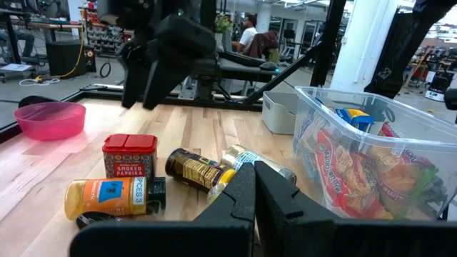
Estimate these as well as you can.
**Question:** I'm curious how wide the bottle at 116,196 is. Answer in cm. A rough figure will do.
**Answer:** 4 cm.

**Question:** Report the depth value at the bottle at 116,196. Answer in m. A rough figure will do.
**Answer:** 0.27 m.

